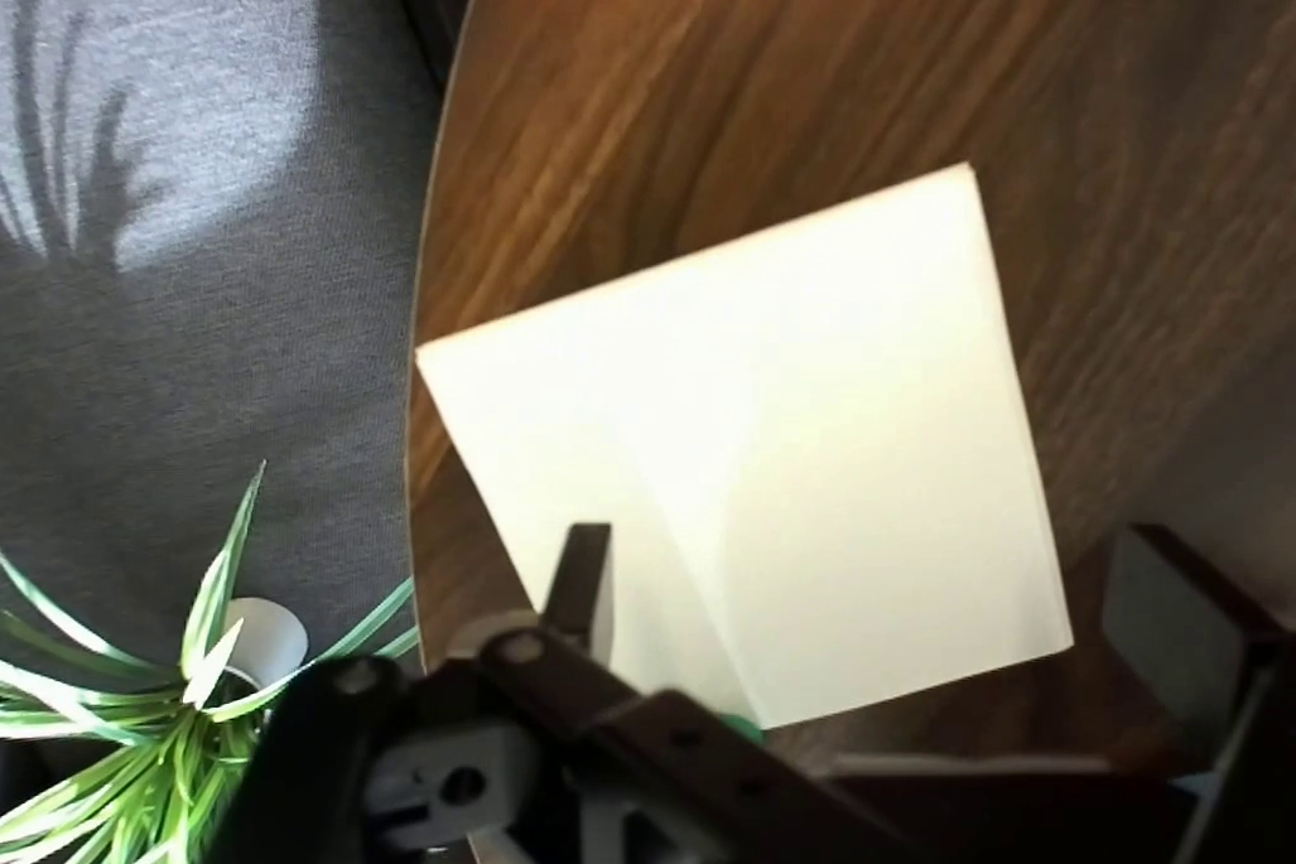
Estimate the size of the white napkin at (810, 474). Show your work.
Actual size: about 12.2 cm
Opposite edges: (519, 572), (1023, 403)
Size in the image = sqrt((1023 - 519)^2 + (572 - 403)^2) = 532 px
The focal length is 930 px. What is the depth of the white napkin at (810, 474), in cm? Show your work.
Distance = focal length * actual size / size in the image = 930 * 12.2 / 532 = 21.3 cm
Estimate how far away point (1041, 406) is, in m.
0.21
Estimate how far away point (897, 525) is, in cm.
21.8
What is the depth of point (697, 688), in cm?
23.5
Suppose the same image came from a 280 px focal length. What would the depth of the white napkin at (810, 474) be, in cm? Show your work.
Distance = focal length * actual size / size in the image = 280 * 12.2 / 532 = 6.4 cm
